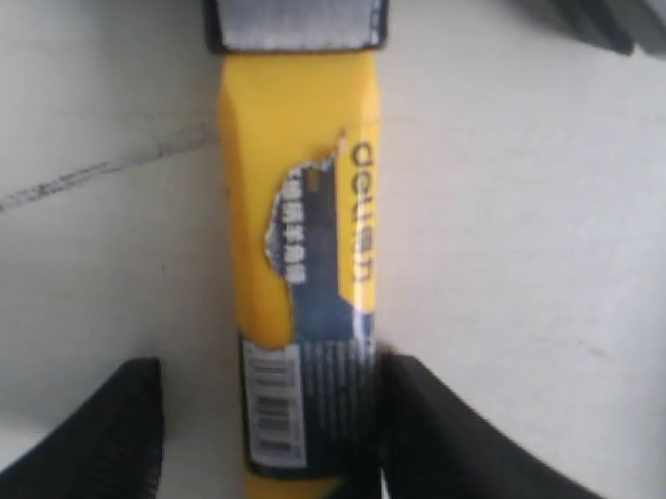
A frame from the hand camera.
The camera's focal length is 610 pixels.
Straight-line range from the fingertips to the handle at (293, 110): 0.060 m.
